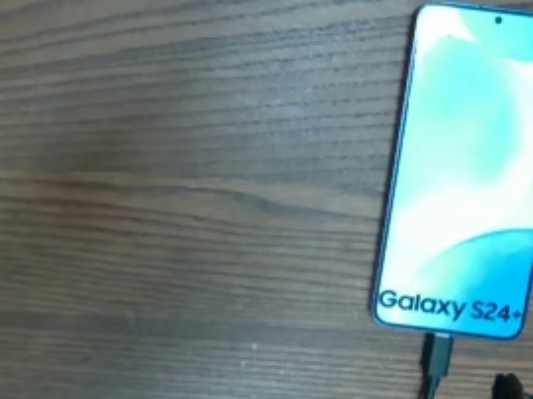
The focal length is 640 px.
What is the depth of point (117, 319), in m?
0.329
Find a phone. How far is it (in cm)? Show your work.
Pixel: (490, 54)
Edge pixels: (448, 332), (498, 10)
Span in pixels = sqrt((498 - 448)^2 + (332 - 10)^2) = 326 px
Physical span ≈ 15.7 cm
Depth = focal length * physical span / span in pixels = 640 * 15.7 / 326 = 30.8 cm
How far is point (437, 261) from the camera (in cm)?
31.4
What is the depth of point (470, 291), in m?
0.315
